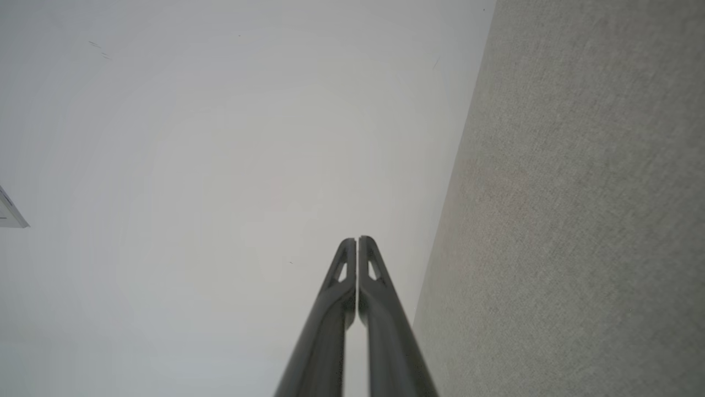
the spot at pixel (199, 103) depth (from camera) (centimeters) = 47.3
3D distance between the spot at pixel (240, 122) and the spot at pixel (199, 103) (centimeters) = 7.4
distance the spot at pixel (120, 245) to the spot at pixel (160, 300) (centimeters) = 15.6
